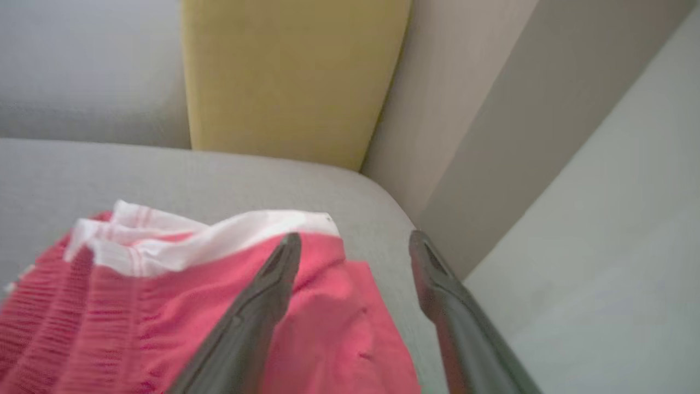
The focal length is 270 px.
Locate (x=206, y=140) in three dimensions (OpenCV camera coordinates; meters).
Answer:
(-0.226, -0.122, 0.419)

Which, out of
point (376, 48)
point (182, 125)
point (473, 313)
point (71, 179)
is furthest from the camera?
point (182, 125)

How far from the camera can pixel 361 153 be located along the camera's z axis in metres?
0.494

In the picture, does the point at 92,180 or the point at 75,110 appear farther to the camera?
the point at 75,110

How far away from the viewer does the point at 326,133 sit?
0.441 metres

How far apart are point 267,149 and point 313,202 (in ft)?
0.527

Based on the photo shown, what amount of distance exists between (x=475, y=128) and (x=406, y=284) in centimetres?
21.3

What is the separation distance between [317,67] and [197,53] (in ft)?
0.518

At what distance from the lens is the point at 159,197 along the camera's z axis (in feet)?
0.831

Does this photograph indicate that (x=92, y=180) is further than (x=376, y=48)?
No

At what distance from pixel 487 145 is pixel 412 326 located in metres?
0.253

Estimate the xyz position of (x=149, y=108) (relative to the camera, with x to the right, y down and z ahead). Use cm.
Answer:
(-34.0, -18.7, 44.4)

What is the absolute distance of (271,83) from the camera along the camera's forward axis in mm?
367

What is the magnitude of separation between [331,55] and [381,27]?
0.079 meters

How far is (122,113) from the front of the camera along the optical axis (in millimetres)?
413

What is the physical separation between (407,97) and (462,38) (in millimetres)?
117

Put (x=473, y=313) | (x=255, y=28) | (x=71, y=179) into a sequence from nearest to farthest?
1. (x=473, y=313)
2. (x=71, y=179)
3. (x=255, y=28)

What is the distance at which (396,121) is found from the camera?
466 millimetres

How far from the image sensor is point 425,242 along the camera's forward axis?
0.097 meters

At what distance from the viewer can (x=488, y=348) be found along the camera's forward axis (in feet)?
0.207

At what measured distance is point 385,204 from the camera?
0.380m

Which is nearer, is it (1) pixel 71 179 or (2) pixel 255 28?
(1) pixel 71 179

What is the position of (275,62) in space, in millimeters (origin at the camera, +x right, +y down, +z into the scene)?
(-98, -206, 351)
